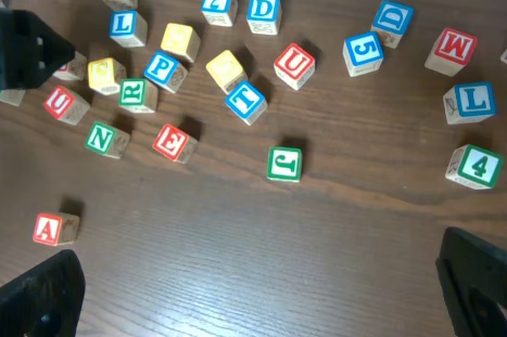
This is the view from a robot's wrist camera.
To align with the gripper, the cube @ [455, 43] must be shifted in the image frame to the left.
Considering only the image's vertical axis, the way the cube @ [455, 43] lies from the blue-lettered block @ [467, 99] is up.
To sit at the horizontal centre of the frame, the blue-lettered block @ [467, 99] should move left.
